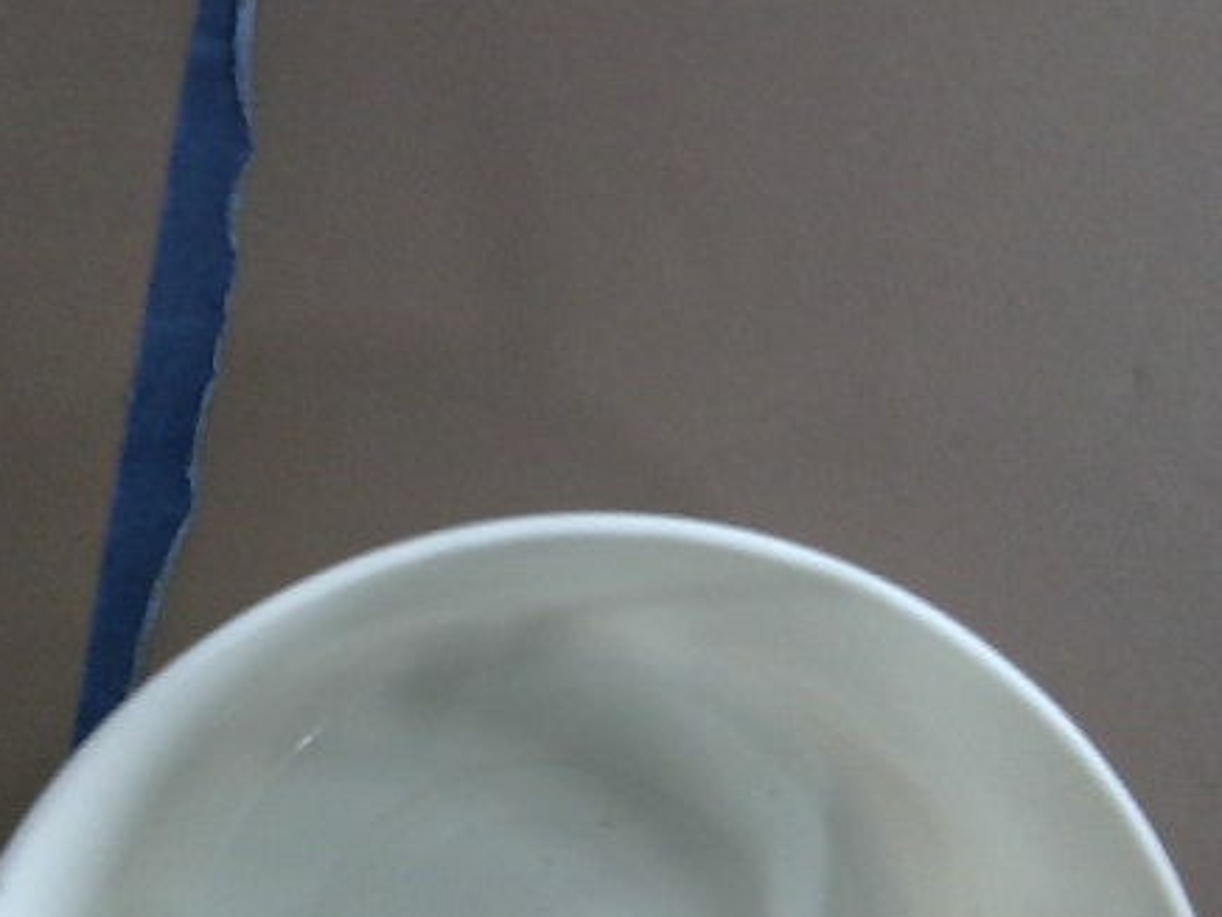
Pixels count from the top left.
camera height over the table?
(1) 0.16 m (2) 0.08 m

1

